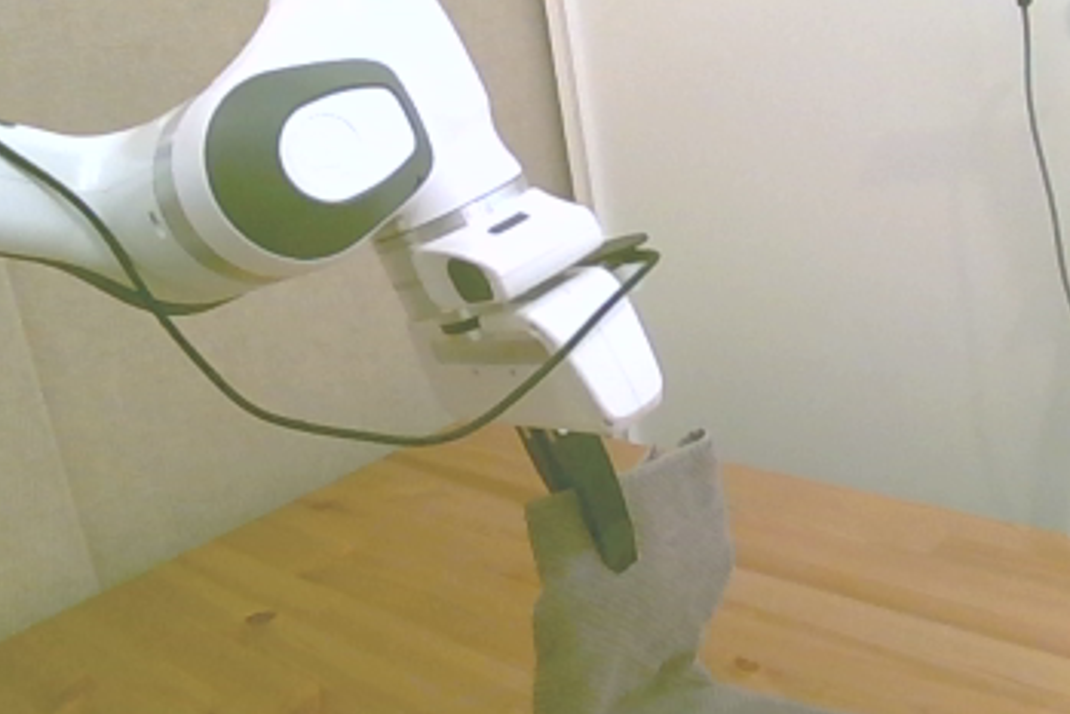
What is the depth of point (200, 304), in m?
0.609
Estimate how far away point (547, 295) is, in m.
0.565
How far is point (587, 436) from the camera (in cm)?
64.7
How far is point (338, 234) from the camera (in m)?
0.532
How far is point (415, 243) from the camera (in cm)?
59.6
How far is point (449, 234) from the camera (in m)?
0.592
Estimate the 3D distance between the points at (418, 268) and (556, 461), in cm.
13.6
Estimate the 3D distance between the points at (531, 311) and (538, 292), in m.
0.010
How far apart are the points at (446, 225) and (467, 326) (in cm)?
5.8
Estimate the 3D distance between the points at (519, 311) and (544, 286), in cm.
1.6
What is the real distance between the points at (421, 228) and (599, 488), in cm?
17.4
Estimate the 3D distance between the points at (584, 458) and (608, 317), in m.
0.111
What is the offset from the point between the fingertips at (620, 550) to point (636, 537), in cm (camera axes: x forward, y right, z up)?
-0.3, 0.9, 0.8
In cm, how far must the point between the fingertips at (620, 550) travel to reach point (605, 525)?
2.6
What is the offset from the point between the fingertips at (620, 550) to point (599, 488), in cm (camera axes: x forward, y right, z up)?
-2.3, -1.1, 3.8
